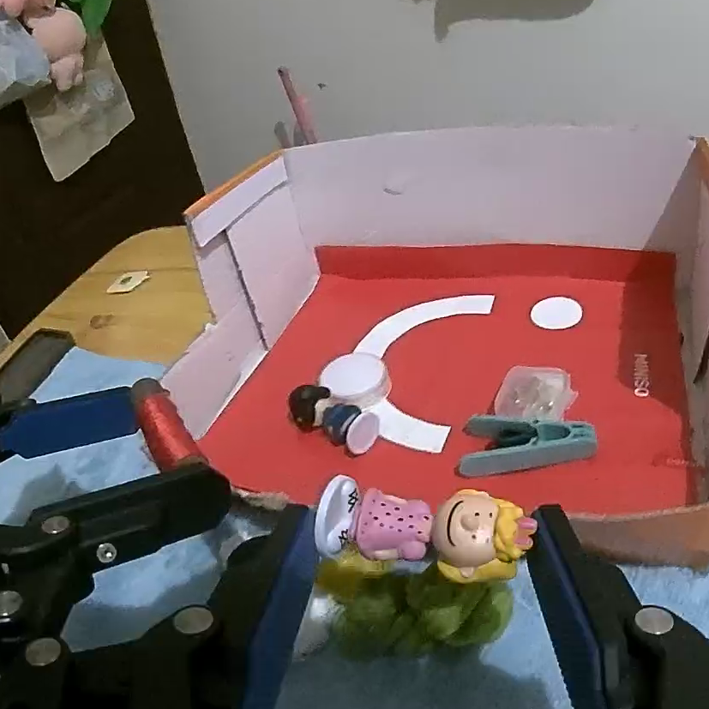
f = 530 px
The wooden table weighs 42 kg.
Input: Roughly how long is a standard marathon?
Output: About 42.2 kilometres.
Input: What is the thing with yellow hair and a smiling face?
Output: A small toy figurine.
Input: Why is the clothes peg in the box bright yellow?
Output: It's not yellow; it's grey-green.
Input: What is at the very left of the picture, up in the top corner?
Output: It's a pink plush-looking toy hanging by a dark surface.
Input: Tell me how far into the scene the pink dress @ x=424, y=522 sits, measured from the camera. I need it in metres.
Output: 0.122
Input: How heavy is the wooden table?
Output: 42 kg.
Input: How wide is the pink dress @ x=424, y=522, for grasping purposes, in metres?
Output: 0.019
